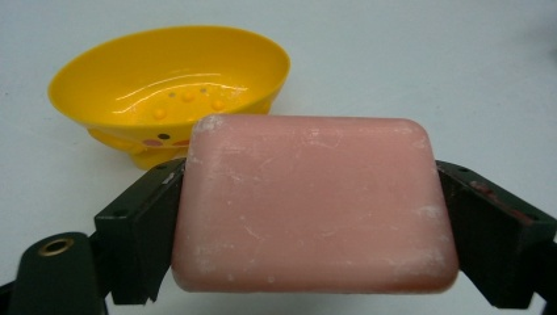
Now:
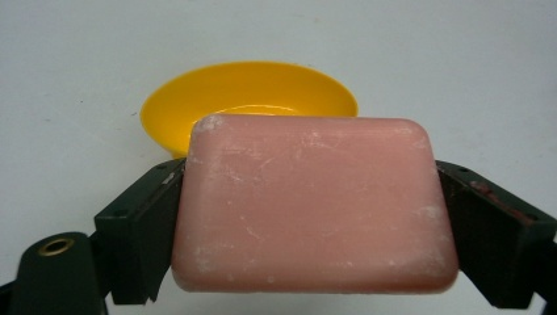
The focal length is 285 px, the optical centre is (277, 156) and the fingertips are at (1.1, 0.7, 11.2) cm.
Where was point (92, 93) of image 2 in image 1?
[20, 83]
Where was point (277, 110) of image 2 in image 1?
[210, 79]
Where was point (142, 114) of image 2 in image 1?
[51, 94]
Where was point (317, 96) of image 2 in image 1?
[252, 61]
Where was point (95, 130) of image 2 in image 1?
[22, 122]
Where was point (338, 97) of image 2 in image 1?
[275, 61]
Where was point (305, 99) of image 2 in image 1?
[242, 65]
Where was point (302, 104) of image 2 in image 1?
[239, 71]
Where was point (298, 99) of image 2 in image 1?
[235, 65]
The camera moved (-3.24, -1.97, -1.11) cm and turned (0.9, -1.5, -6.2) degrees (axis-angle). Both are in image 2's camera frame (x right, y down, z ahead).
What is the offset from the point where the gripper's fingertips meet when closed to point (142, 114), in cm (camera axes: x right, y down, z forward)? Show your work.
In image 1: (51, 94)
Lens distortion: small
Corrected for the turn = (51, 94) rotated by (-0.9, 1.5, 6.2) degrees = (71, 77)
Shift in x = 71 - 142 = -71 px
Pixels from centre = 71 - 277 = -206 px
Depth = (focal length * move right - pixels from centre * move ahead) / shift = (285 * (-3.24) - (-206) * (-1.11)) / (-71) = (-923.4 - 228.66) / (-71) = -1152.06 / (-71) = 16.2 cm
Right of the camera = (x - centre x) * depth / focal length = (142 - 277) * 16.2 / 285 = -7.7 cm
Down from the camera = (y - centre y) * depth / focal length = (114 - 156) * 16.2 / 285 = -2.4 cm
From the fingertips = (right, down, depth) - fingertips = (-7.7, -2.4, 16.2) - (1.1, 0.7, 11.2) = (-8.8, -3.1, 5.0) cm
Would closing now pinch that exact spot? no
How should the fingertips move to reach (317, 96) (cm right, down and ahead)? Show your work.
In image 1: (252, 61)
Lens distortion: small
Corrected for the turn = (252, 61) rotated by (-0.9, 1.5, 6.2) degrees = (270, 64)
Shift in x = 270 - 317 = -47 px
Pixels from centre = 270 - 277 = -7 px
Depth = (focal length * move right - pixels from centre * move ahead) / shift = (285 * (-3.24) - (-7) * (-1.11)) / (-47) = (-923.4 - 7.77) / (-47) = -931.17 / (-47) = 19.8 cm
Right of the camera = (x - centre x) * depth / focal length = (317 - 277) * 19.8 / 285 = 2.8 cm
Down from the camera = (y - centre y) * depth / focal length = (96 - 156) * 19.8 / 285 = -4.2 cm
From the fingertips = (right, down, depth) - fingertips = (2.8, -4.2, 19.8) - (1.1, 0.7, 11.2) = (1.7, -4.9, 8.6) cm
Would closing now pinch that exact spot? no
